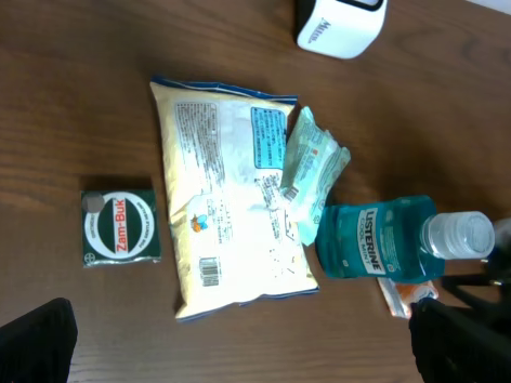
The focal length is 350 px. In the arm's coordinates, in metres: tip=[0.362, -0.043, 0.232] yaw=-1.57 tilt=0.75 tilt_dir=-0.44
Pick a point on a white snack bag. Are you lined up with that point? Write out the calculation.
White snack bag: at (235, 236)
Where the gripper would land if lowered vertically: (141, 283)
Error right in the image ≈ 0.073 m
Error up in the image ≈ 0.042 m
Image right, in the arm's axes = (cos(yaw), sin(yaw)) = (cos(-1.57), sin(-1.57)) = (0.001, -1.000)
Image up, in the arm's axes = (-sin(yaw), cos(yaw)) = (1.000, 0.001)
Move = error right × image right + error up × image up = 0.073 × (0.001, -1.000) + 0.042 × (1.000, 0.001) = (0.042, -0.073) m
Goal = tip + move = (0.362, -0.043) + (0.042, -0.073) = (0.404, -0.116) m
Length of the move = √(0.042² + (-0.073)²) = 0.084 m
Lined up (within 0.02 m)? 0.084 ≥ 0.02, so no
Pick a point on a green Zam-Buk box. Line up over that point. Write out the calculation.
Green Zam-Buk box: at (120, 212)
Where the gripper would land if lowered vertically: (141, 283)
Error right in the image ≈ -0.023 m
Error up in the image ≈ 0.059 m
Image right, in the arm's axes = (cos(yaw), sin(yaw)) = (cos(-1.57), sin(-1.57)) = (0.001, -1.000)
Image up, in the arm's axes = (-sin(yaw), cos(yaw)) = (1.000, 0.001)
Move = error right × image right + error up × image up = -0.023 × (0.001, -1.000) + 0.059 × (1.000, 0.001) = (0.059, 0.023) m
Goal = tip + move = (0.362, -0.043) + (0.059, 0.023) = (0.421, -0.020) m
Length of the move = √(0.059² + 0.023²) = 0.063 m
Already lined up (within 0.02 m)? 0.063 ≥ 0.02, so no
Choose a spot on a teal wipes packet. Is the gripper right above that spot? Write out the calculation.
Teal wipes packet: at (317, 158)
Where the gripper would land if lowered vertically: (141, 283)
Error right in the image ≈ 0.164 m
Error up in the image ≈ 0.125 m
Image right, in the arm's axes = (cos(yaw), sin(yaw)) = (cos(-1.57), sin(-1.57)) = (0.001, -1.000)
Image up, in the arm's axes = (-sin(yaw), cos(yaw)) = (1.000, 0.001)
Move = error right × image right + error up × image up = 0.164 × (0.001, -1.000) + 0.125 × (1.000, 0.001) = (0.125, -0.164) m
Goal = tip + move = (0.362, -0.043) + (0.125, -0.164) = (0.487, -0.207) m
Length of the move = √(0.125² + (-0.164)²) = 0.206 m
Lined up (within 0.02 m)? 0.206 ≥ 0.02, so no
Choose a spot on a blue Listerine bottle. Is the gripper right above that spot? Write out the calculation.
Blue Listerine bottle: at (390, 239)
Where the gripper would land if lowered vertically: (141, 283)
Error right in the image ≈ 0.185 m
Error up in the image ≈ 0.038 m
Image right, in the arm's axes = (cos(yaw), sin(yaw)) = (cos(-1.57), sin(-1.57)) = (0.001, -1.000)
Image up, in the arm's axes = (-sin(yaw), cos(yaw)) = (1.000, 0.001)
Move = error right × image right + error up × image up = 0.185 × (0.001, -1.000) + 0.038 × (1.000, 0.001) = (0.038, -0.185) m
Goal = tip + move = (0.362, -0.043) + (0.038, -0.185) = (0.400, -0.228) m
Length of the move = √(0.038² + (-0.185)²) = 0.189 m
Lined up (within 0.02 m)? 0.189 ≥ 0.02, so no
